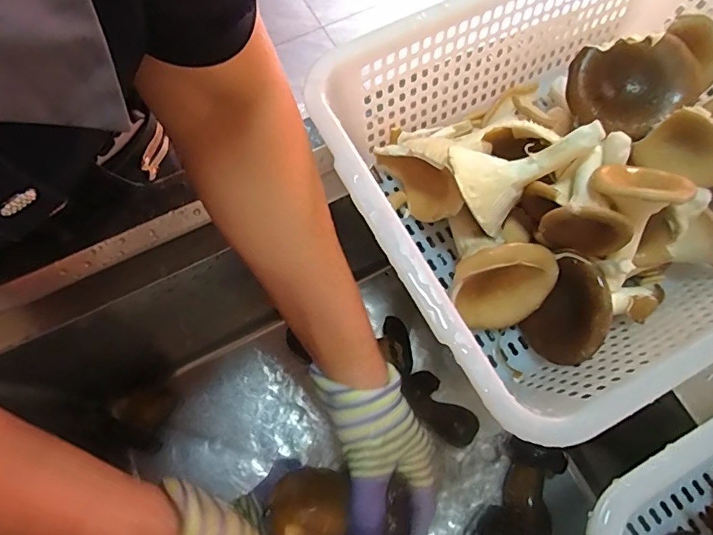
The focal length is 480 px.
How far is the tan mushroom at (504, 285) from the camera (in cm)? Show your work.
Edge pixels: (451, 284), (555, 284)
Physical size: about 7.7 cm
Size in the image = 555 - 451 = 104 px
Depth = focal length * physical size / size in the image = 480 * 7.7 / 104 = 35.5 cm
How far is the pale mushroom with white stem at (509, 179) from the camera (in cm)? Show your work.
Edge pixels: (449, 162), (605, 135)
Physical size: about 11.8 cm
Size in the image = sqrt((605 - 449)^2 + (162 - 135)^2) = 158 px
Depth = focal length * physical size / size in the image = 480 * 11.8 / 158 = 35.8 cm
